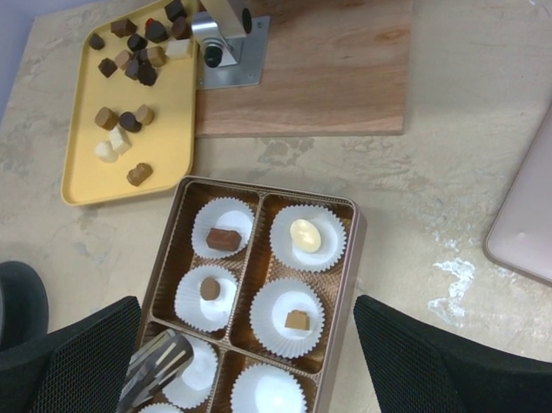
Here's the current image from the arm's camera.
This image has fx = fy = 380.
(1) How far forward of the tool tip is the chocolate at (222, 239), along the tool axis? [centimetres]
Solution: 20.6 cm
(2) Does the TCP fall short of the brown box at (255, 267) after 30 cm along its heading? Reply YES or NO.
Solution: NO
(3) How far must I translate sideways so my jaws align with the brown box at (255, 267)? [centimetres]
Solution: 0.7 cm to the right
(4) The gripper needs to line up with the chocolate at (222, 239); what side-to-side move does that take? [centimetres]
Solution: 2.9 cm to the left
